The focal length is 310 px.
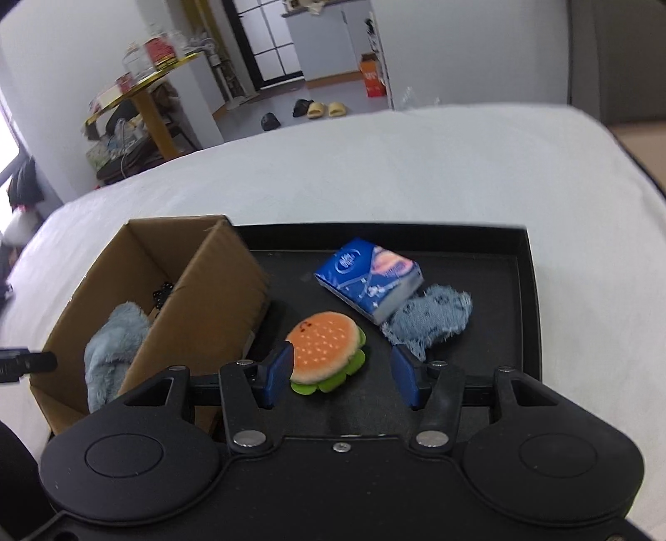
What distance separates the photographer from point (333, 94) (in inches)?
83.75

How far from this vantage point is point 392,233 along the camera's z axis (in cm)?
27.5

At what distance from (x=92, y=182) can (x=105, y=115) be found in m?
0.42

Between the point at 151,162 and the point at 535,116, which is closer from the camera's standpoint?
the point at 535,116

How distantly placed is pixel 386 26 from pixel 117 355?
1.55 m

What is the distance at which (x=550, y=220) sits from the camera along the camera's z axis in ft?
0.89

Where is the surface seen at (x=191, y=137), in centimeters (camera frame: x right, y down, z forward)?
(-91.8, -83.9, 158.6)

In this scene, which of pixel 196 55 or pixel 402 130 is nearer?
pixel 402 130

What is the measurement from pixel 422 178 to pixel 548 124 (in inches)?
11.29

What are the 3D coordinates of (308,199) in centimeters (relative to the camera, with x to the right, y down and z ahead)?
(-4.5, -10.1, 40.1)

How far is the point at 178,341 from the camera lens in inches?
6.81

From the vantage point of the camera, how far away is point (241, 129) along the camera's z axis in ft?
6.96

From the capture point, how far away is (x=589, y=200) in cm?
26.8

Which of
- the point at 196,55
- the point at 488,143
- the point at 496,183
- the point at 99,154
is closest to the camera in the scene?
the point at 496,183

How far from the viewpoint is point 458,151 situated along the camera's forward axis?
1.302ft

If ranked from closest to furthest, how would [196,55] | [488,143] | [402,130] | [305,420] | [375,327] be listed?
[305,420], [375,327], [488,143], [402,130], [196,55]

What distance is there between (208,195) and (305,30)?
2.42 m

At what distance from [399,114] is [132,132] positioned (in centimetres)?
148.2

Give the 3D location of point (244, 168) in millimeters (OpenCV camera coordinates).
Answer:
(-181, -197, 526)

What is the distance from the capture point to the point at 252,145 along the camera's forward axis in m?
0.59

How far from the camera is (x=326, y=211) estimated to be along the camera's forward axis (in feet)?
1.22

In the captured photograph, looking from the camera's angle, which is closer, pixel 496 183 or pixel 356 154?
pixel 496 183

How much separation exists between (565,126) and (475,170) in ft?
0.79
